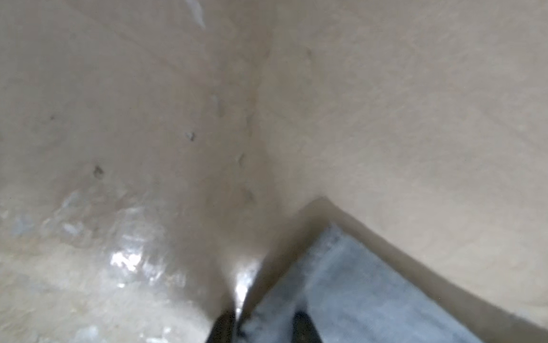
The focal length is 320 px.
What is the direct line distance between point column 60, row 59 and point column 31, row 4 (inches)?
about 0.4 inches

How far back from the lens is point column 426, row 171 (inches)?
about 3.2 inches

what is distance of point column 295, row 266 to the camera
Measure in inches.
about 3.5 inches

For the log: distance between point column 295, row 266 and point column 426, row 171 (inches)?
about 1.6 inches

What's the difference between how far point column 254, row 245 is and how far point column 31, row 4 is from the camera (inches)?
about 0.9 inches

How far is point column 60, row 59 from me, looking through this camera (inches)?
about 2.6 inches

What's the camera depth reading for point column 417, row 118 (inches)?
about 3.0 inches

How far from point column 254, row 245 is point column 417, row 118 (inches)?
about 2.0 inches

